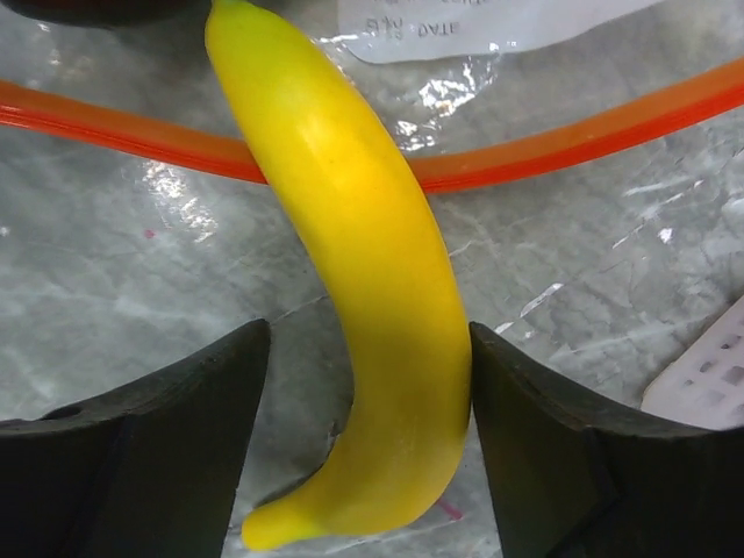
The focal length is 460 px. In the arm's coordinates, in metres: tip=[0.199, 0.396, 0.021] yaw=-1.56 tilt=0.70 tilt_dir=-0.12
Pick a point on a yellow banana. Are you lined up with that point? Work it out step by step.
Yellow banana: at (352, 198)
Where the gripper would land if lowered straight down: (364, 333)
Gap right in the picture ≈ -0.005 m
Gap up in the picture ≈ 0.044 m
Picture right, in the arm's axes = (cos(yaw), sin(yaw)) = (cos(-1.56), sin(-1.56)) = (0.011, -1.000)
Picture up, in the arm's axes = (-sin(yaw), cos(yaw)) = (1.000, 0.011)
Move = gap right × picture right + gap up × picture up = -0.005 × (0.011, -1.000) + 0.044 × (1.000, 0.011) = (0.044, 0.005) m
New position = tip + move = (0.199, 0.396) + (0.044, 0.005) = (0.243, 0.401) m
Length of the move = √(0.044² + 0.005²) = 0.044 m
Lined up (within 0.02 m)? 0.044 ≥ 0.02, so no
